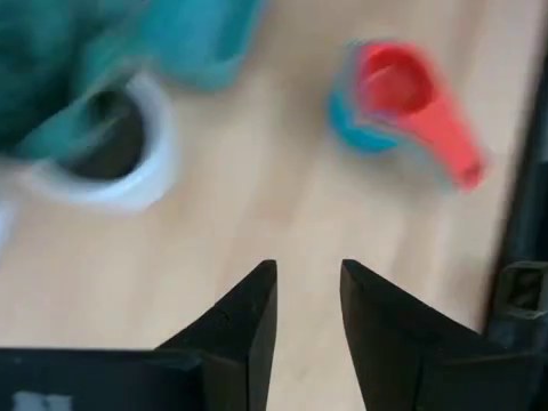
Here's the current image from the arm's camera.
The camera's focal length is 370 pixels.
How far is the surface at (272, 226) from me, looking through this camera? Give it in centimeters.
33.9
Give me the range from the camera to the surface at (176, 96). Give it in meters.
0.332
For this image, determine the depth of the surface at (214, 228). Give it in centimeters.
33.0
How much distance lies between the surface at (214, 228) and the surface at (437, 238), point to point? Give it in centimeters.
21.0
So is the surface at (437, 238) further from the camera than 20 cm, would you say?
Yes.
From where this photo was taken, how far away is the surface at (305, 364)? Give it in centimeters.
32.1
